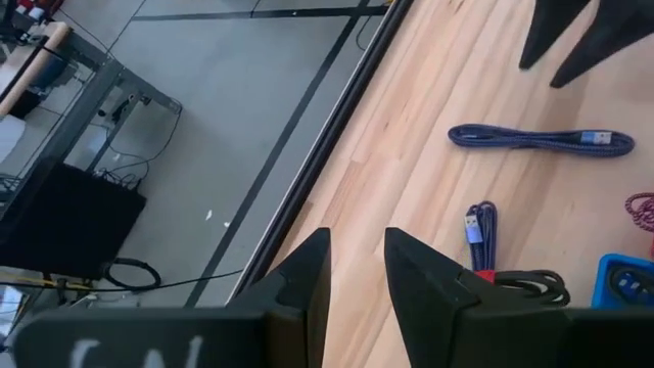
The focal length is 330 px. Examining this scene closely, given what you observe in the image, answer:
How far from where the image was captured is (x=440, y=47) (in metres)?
0.476

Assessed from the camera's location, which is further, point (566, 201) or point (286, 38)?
point (286, 38)

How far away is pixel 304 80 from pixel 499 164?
178.4 centimetres

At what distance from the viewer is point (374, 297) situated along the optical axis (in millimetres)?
375

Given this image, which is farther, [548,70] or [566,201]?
[548,70]

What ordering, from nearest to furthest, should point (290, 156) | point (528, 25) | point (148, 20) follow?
point (528, 25)
point (290, 156)
point (148, 20)

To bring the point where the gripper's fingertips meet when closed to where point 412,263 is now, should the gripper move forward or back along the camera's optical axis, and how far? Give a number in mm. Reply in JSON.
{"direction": "back", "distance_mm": 31}

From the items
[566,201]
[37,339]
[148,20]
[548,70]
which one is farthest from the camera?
[148,20]

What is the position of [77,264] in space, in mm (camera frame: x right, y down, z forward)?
(-1508, 458, 1956)

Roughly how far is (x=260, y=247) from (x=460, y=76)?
36.0 cm

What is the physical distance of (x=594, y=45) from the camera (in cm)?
24.8

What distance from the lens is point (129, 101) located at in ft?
7.895

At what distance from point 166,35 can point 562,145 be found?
3.866 m

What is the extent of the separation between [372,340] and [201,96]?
99.54 inches

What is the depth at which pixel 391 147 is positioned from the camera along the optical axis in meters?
0.446

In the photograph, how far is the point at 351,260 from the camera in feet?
1.341

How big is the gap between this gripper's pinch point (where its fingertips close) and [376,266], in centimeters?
29.2

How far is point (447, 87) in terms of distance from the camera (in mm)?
443

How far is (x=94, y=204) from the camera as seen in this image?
200.8 centimetres

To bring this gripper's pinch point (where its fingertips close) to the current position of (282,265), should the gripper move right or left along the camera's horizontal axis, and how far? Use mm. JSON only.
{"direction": "left", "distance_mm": 21}

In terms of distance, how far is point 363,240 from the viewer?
411 mm

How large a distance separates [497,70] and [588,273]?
10.20 inches

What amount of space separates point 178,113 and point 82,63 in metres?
0.662

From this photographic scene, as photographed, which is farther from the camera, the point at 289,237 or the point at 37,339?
the point at 289,237

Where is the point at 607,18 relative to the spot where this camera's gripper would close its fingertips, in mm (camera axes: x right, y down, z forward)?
(187, -139, 124)

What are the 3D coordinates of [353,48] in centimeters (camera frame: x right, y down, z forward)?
(13.5, -80.6, 191.6)

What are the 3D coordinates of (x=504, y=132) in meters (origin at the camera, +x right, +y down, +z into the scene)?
(0.195, -0.062, 0.368)
